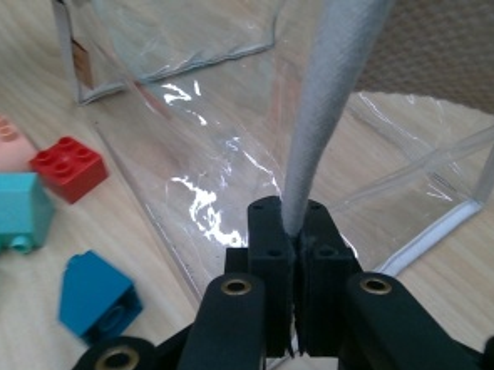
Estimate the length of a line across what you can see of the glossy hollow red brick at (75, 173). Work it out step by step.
Actual span ≈ 3.7 cm
Endpoints: (53, 145), (88, 190)
Span in the image = √((88 − 53)² + (190 − 145)²) = 57 px
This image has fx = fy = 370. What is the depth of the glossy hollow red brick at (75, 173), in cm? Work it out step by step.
Depth = focal length × actual span ÷ span in the image = 370 × 3.7 ÷ 57 = 24.0 cm
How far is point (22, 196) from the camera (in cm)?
18.8
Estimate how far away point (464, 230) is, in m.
0.241
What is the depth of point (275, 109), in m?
0.305
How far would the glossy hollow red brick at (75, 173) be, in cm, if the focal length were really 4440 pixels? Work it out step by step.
Depth = focal length × actual span ÷ span in the image = 4440 × 3.7 ÷ 57 = 288.2 cm
